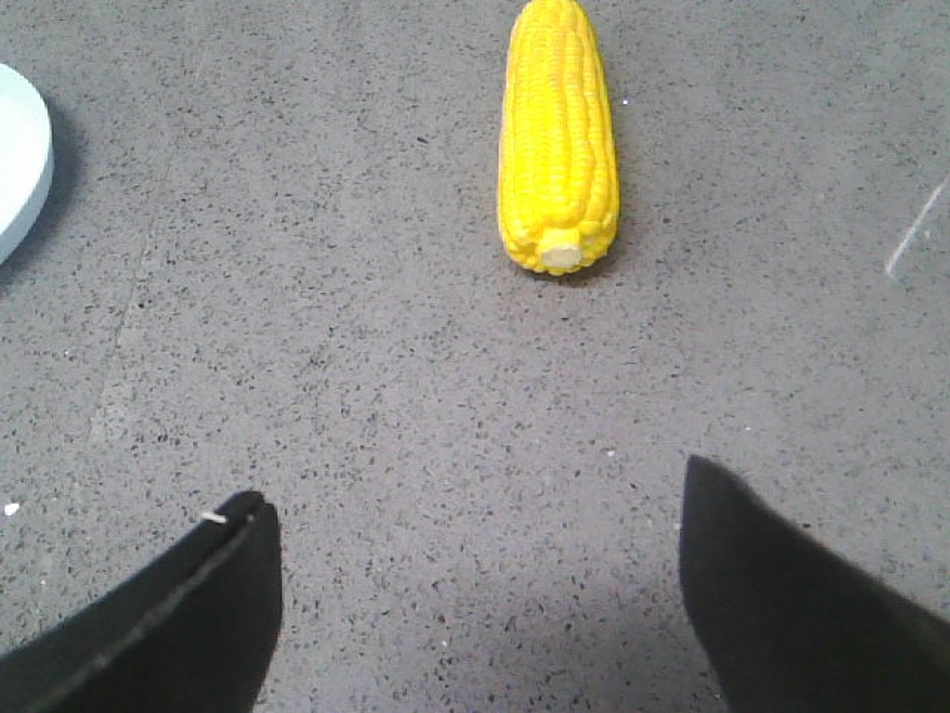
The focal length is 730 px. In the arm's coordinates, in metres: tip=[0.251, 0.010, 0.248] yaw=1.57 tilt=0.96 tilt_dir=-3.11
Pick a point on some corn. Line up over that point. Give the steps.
Corn: at (560, 137)
Going straight down, the gripper lands at: (508, 694)
Gap right in the image ≈ 0.030 m
Gap up in the image ≈ 0.198 m
Image right, in the arm's axes = (cos(yaw), sin(yaw)) = (cos(1.57), sin(1.57)) = (0.001, 1.000)
Image up, in the arm's axes = (-sin(yaw), cos(yaw)) = (-1.000, 0.001)
Move = gap right × image right + gap up × image up = 0.030 × (0.001, 1.000) + 0.198 × (-1.000, 0.001) = (-0.198, 0.030) m
Goal = tip + move = (0.251, 0.010) + (-0.198, 0.030) = (0.053, 0.040) m
Distance to move = √((-0.198)² + 0.030²) = 0.200 m
Already lined up (within 0.02 m)? 0.200 ≥ 0.02, so no
